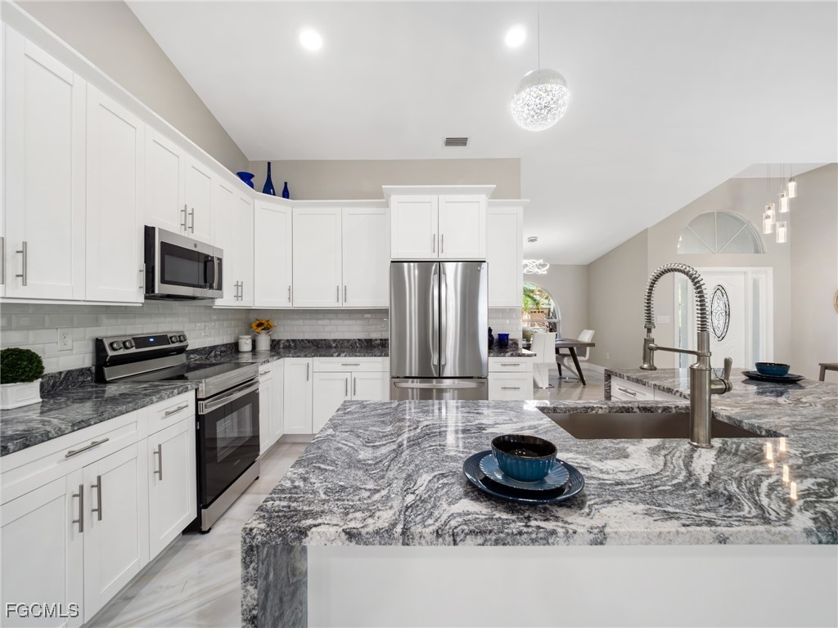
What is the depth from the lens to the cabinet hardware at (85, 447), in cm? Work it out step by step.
Opposite edges: (65, 456), (108, 438)
Physical size parallel to the image plane: about 18.8 cm
Size in pixels = sqrt((108 - 65)^2 + (456 - 438)^2) = 47 px
Focal length: about 340 px
Depth = focal length * physical size / size in pixels = 340 * 18.8 / 47 = 136.0 cm
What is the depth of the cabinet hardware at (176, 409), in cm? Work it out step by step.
Opposite edges: (164, 414), (188, 405)
Physical size parallel to the image plane: about 14.0 cm
Size in pixels = sqrt((188 - 164)^2 + (414 - 405)^2) = 26 px
Depth = focal length * physical size / size in pixels = 340 * 14.0 / 26 = 183.1 cm
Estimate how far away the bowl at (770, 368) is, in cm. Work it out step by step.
Opposite edges: (755, 368), (789, 371)
Physical size parallel to the image plane: about 21.9 cm
Size in pixels = sqrt((789 - 755)^2 + (371 - 368)^2) = 34 px
Depth = focal length * physical size / size in pixels = 340 * 21.9 / 34 = 219.0 cm
